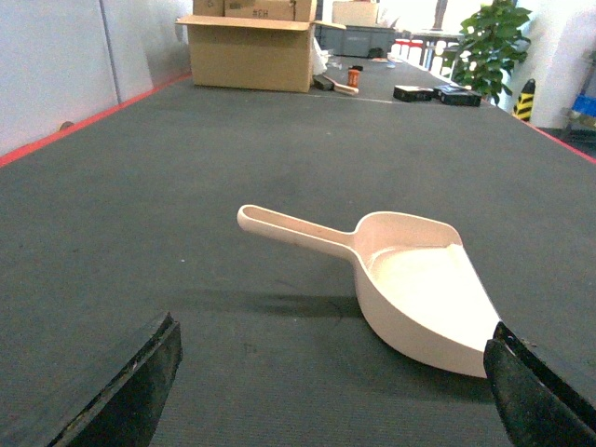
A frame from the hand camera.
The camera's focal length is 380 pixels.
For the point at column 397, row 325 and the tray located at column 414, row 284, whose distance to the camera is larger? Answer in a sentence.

The tray located at column 414, row 284 is farther.

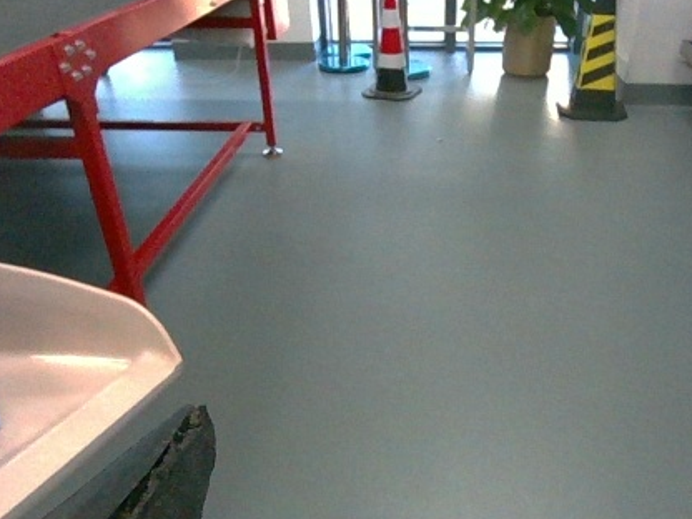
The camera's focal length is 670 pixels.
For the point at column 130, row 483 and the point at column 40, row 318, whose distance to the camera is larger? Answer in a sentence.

The point at column 40, row 318 is farther.

